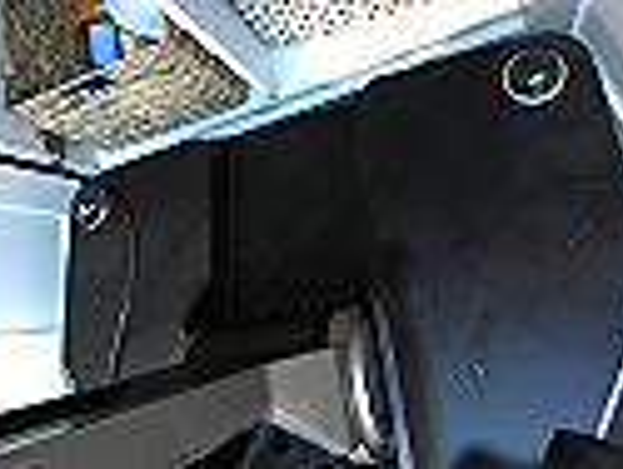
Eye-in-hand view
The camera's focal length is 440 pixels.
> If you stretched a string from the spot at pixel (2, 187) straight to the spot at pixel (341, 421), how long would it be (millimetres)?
About 637 millimetres.
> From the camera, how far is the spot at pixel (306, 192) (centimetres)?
About 51.3 centimetres.
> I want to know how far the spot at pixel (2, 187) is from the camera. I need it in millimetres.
About 670 millimetres.
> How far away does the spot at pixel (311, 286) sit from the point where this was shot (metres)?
About 0.472 metres.
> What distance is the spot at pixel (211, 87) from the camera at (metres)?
About 0.674 metres.
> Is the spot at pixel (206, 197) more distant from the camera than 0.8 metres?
No.
